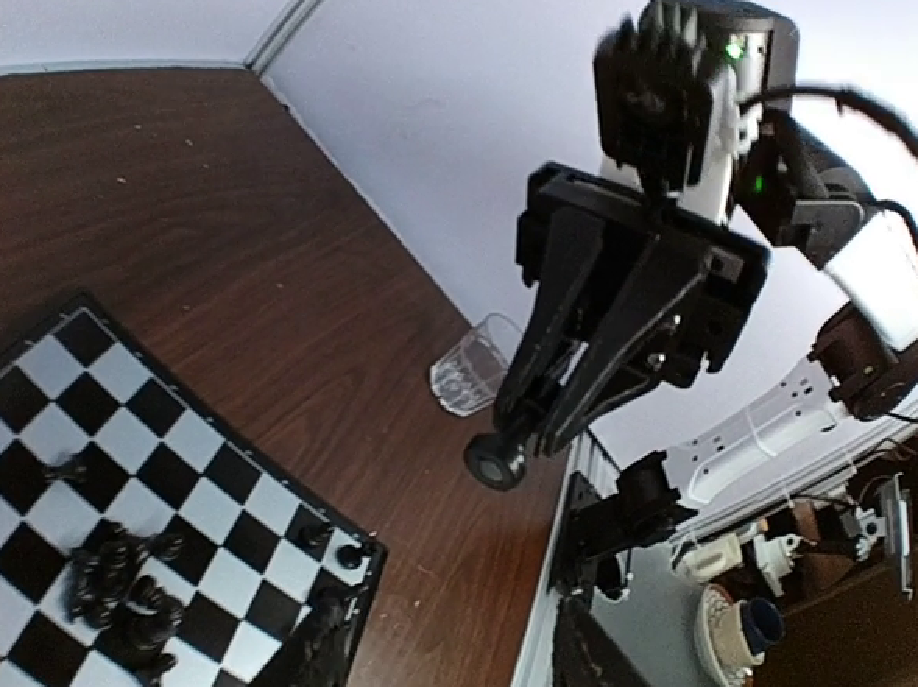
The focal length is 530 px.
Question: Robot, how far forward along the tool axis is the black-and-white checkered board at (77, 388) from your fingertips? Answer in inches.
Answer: 6.1 in.

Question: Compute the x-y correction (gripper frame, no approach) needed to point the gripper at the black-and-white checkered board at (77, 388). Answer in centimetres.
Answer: Left 21.5 cm / down 3.6 cm.

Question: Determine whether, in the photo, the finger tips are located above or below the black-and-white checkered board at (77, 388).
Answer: Below.

